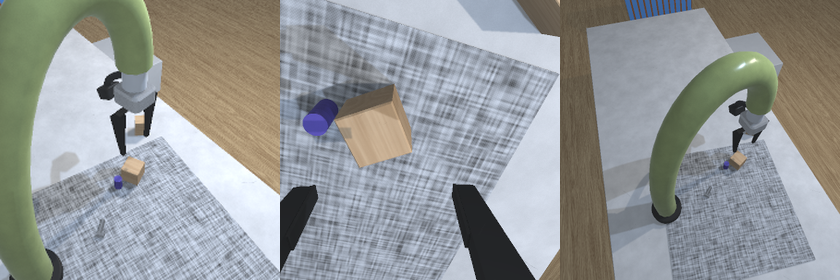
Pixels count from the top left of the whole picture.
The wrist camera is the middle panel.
Work out how the tool tip must move in its own frame to touch the cube at pixel [375, 126]. Approximately 0.010 metres left, 0.005 metres up and 0.057 metres forward.
How far forward along the tool axis does the cylinder sit relative to the gripper's fingertips? Roughly 0.067 metres ahead of the tips.
Quick one: lateral offset from the jaws to the cylinder? About 0.050 metres left, I think.
